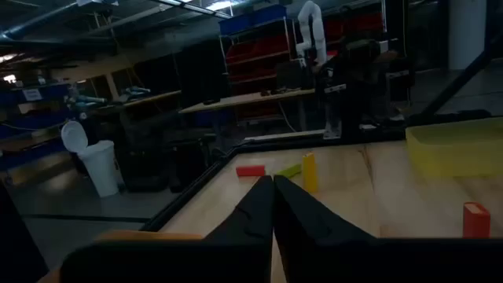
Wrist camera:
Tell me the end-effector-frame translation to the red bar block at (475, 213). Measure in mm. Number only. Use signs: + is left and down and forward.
(-214, 97, 119)
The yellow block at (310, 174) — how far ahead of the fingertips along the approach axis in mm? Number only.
355
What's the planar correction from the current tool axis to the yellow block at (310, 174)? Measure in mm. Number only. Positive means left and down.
(-100, 172)
